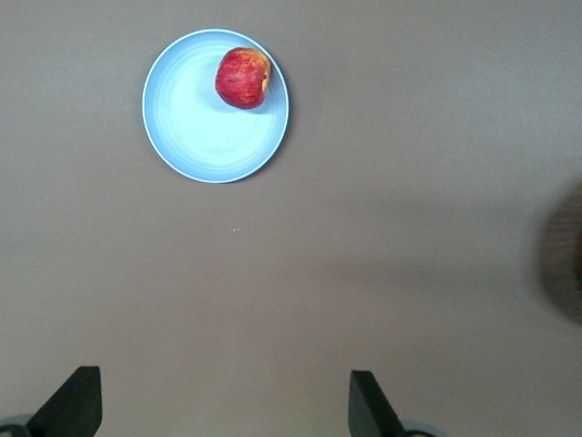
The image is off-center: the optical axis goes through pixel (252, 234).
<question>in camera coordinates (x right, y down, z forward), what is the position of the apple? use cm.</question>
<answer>-1.1, -18.8, 50.2</answer>
